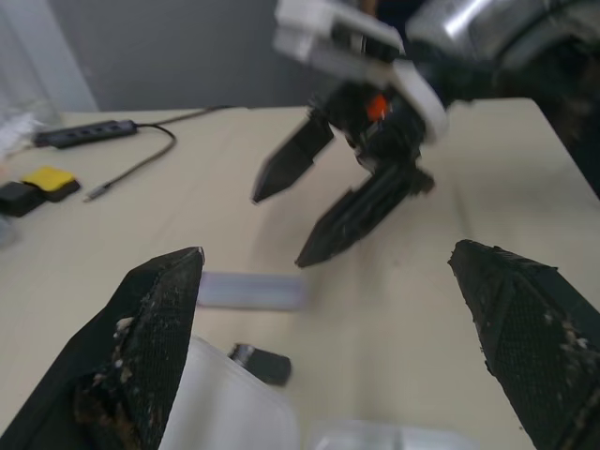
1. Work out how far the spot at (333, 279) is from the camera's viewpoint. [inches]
The spot at (333, 279) sits about 11.1 in away.
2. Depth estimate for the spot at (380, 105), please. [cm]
Estimated at 19.8 cm.
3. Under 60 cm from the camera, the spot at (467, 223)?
Yes.
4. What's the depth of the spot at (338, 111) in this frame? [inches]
Close to 8.6 in.
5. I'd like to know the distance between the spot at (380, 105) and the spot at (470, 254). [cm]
approx 12.6 cm
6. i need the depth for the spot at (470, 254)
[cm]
Maybe 9.4 cm.
